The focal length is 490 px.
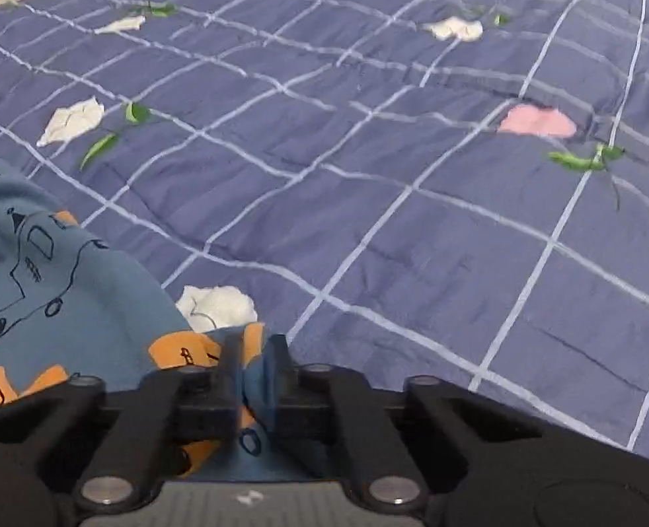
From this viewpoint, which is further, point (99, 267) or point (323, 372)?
point (99, 267)

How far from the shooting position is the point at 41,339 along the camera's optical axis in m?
0.164

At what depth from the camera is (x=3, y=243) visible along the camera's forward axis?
18.8cm

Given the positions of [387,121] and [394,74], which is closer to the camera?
[387,121]

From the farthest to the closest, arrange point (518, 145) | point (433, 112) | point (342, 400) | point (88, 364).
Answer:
point (433, 112) > point (518, 145) > point (88, 364) > point (342, 400)

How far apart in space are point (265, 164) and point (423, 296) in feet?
0.379

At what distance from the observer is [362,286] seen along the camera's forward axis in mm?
187

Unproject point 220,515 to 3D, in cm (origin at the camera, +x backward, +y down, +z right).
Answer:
(-5.3, 3.1, -1.1)

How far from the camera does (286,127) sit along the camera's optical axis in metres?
0.271

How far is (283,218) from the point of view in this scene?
219mm

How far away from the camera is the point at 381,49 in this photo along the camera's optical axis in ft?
1.066

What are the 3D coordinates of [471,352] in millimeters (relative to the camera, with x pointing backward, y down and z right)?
(-166, 31, 52)

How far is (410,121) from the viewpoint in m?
0.261

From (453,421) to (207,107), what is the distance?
0.254 meters

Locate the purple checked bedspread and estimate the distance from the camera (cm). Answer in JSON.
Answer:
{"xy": [445, 168], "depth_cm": 22.4}

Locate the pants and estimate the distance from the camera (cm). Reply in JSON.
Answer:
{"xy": [14, 261], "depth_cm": 18.5}

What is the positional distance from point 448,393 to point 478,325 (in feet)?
0.292

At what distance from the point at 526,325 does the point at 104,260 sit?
0.159 m

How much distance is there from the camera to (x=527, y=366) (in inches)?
6.41
